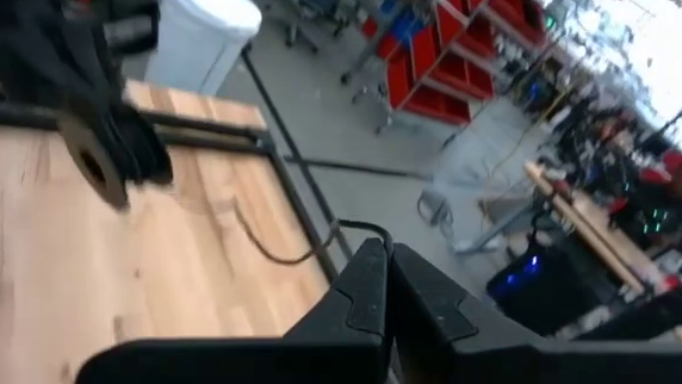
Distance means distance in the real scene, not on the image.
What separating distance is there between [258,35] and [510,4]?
80.79 inches

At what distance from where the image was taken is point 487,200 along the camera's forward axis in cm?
366.9

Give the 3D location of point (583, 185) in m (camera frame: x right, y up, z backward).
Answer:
(1.692, 0.045, -2.625)

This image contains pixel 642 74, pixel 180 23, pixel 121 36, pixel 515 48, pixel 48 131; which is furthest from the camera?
pixel 642 74

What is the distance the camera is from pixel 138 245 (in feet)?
1.86

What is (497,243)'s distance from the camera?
316.1 centimetres

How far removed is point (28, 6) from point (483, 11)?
3.06 m

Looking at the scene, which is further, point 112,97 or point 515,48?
point 515,48

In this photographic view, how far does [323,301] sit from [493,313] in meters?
0.03

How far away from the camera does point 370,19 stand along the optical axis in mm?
3621

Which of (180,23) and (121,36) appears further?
(180,23)

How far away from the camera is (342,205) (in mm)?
2298

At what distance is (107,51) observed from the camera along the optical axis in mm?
291

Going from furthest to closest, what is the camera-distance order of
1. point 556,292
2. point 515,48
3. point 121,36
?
point 515,48 → point 556,292 → point 121,36

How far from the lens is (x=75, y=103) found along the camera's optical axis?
0.828 feet

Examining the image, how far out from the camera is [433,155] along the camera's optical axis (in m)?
3.69

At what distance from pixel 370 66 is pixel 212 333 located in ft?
11.42

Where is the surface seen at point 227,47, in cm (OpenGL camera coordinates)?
(-52.1, 66.4, -177.3)

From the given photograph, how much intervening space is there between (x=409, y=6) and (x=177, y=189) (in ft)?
10.34

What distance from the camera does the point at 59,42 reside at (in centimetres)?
26.0

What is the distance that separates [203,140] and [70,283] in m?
0.37

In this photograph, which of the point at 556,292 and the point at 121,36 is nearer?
the point at 121,36

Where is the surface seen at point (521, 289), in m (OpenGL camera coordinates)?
(1.151, -0.618, -2.416)
